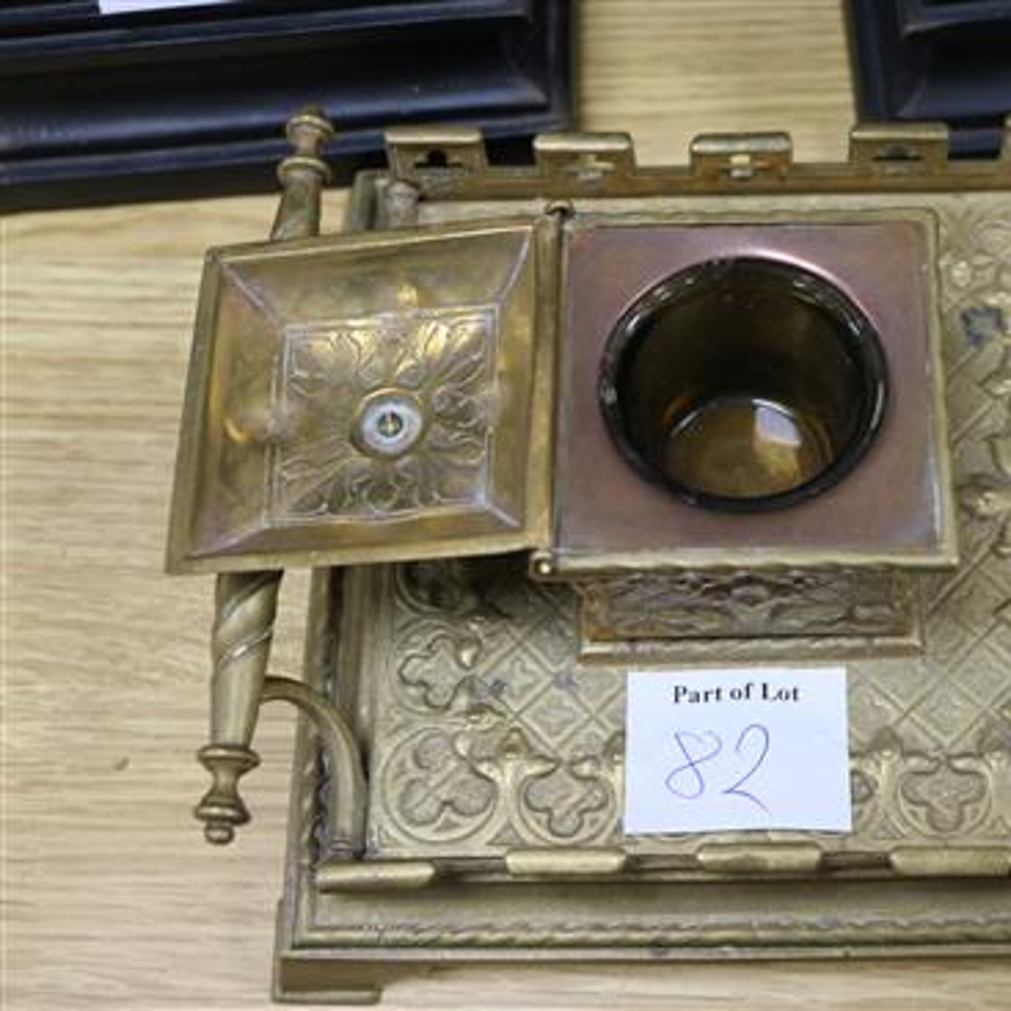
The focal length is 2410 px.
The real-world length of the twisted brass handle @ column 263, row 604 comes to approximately 0.157 m.
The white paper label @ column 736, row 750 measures 0.050 m across.
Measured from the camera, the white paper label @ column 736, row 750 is 0.547 m away.
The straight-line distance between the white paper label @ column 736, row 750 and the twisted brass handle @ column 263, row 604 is 0.111 m.
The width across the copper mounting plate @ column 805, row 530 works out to 0.081 m.
